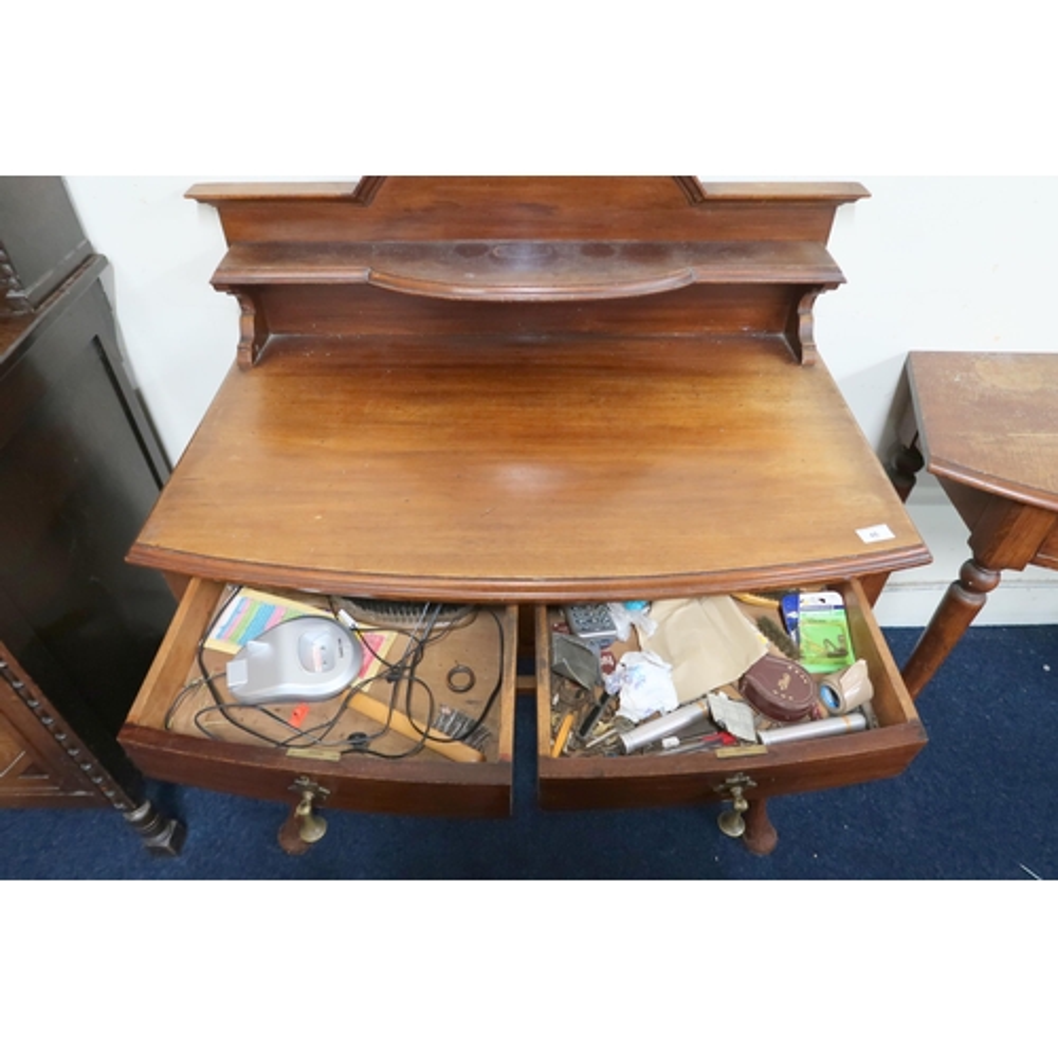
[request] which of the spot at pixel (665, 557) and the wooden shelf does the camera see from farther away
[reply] wooden shelf
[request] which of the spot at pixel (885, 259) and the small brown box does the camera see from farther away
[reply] spot at pixel (885, 259)
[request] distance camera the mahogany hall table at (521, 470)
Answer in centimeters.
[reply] 123
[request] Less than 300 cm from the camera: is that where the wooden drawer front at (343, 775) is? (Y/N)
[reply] Y
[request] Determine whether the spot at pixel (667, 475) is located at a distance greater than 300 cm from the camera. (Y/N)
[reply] N
